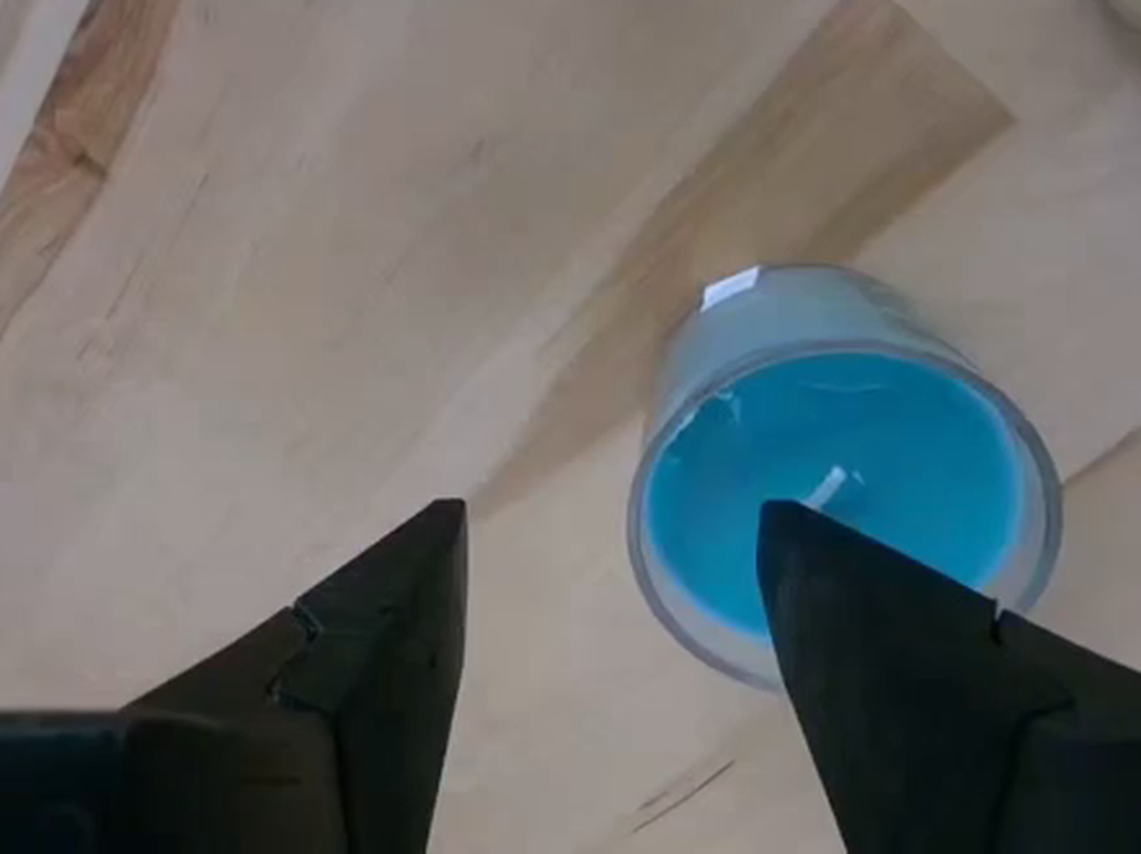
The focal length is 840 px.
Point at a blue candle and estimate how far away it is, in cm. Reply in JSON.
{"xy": [858, 427], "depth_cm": 10.4}
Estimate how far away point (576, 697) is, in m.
0.176
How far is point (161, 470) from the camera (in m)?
0.172
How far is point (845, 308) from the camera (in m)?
0.112
